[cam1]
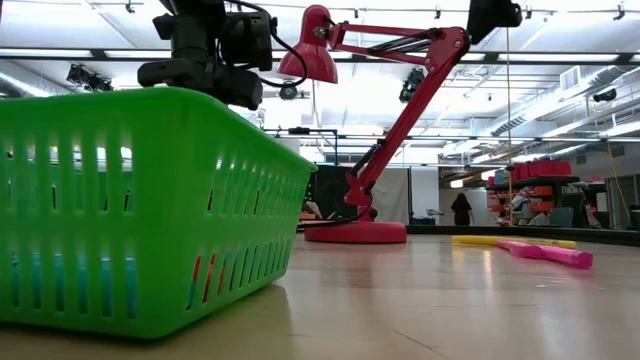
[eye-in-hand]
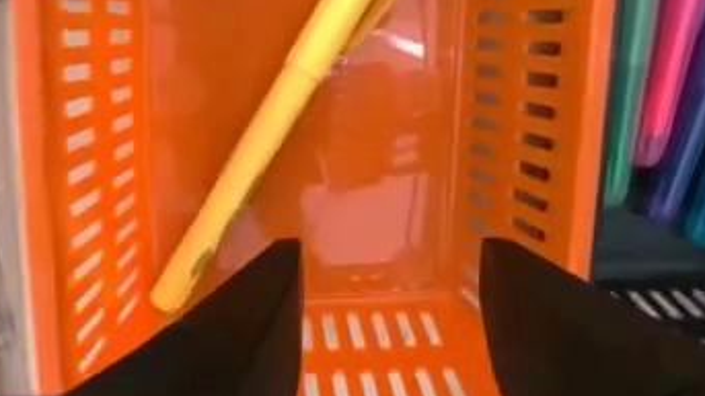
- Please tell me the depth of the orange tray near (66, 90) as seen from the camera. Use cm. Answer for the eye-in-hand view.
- Roughly 12.8 centimetres.
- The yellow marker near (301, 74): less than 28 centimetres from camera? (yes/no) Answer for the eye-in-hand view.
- Yes.
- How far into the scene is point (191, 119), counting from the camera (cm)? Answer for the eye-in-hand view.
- Roughly 17.7 centimetres.
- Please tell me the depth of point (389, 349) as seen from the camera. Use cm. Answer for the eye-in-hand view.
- Roughly 17.8 centimetres.
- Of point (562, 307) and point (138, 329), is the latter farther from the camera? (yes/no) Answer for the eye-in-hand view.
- Yes.
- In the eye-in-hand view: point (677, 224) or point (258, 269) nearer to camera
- Point (258, 269).
